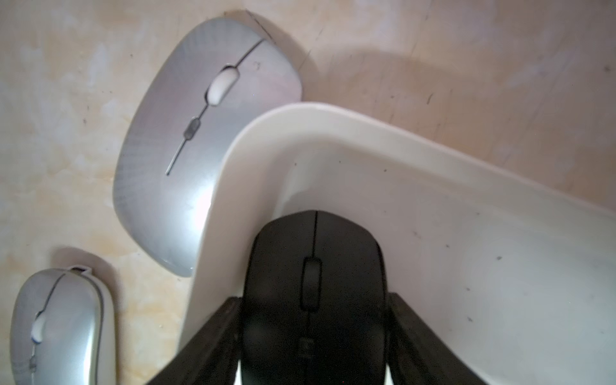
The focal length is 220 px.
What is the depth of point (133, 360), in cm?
13.7
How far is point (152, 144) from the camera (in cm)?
8.9
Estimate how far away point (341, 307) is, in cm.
7.6
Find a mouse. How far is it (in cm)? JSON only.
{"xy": [227, 76], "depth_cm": 8.2}
